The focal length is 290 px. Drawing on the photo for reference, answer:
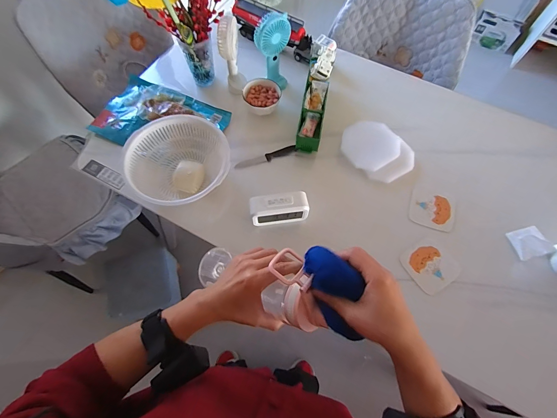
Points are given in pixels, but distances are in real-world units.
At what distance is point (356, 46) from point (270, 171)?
1.966 ft

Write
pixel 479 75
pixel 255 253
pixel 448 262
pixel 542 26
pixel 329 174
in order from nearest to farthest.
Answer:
pixel 255 253, pixel 448 262, pixel 329 174, pixel 542 26, pixel 479 75

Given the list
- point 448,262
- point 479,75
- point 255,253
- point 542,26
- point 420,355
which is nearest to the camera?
point 420,355

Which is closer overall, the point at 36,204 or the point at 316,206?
the point at 316,206

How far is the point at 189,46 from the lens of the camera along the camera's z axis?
0.769 m

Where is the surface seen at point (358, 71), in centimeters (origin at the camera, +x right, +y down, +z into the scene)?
(24.9, -42.7, 91.1)

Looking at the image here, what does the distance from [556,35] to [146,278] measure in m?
2.526

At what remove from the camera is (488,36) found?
190.6cm

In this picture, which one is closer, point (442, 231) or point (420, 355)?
point (420, 355)

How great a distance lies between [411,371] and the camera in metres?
0.297

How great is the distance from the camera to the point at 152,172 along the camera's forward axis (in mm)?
747

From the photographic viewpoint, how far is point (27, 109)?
130.2 centimetres

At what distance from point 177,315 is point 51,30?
98.8cm

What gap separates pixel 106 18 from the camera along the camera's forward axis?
0.978m

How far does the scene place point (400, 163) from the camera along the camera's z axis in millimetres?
767

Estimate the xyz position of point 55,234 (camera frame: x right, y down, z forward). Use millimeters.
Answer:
(-774, 90, 1019)

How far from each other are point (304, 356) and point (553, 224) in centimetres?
108.6

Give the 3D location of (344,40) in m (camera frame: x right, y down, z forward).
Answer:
(0.230, -0.589, 1.023)

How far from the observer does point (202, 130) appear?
0.758 m

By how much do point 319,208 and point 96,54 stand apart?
89.7cm

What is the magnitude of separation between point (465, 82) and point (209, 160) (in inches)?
88.24

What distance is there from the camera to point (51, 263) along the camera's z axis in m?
1.010

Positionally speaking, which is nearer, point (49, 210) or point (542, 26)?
point (49, 210)
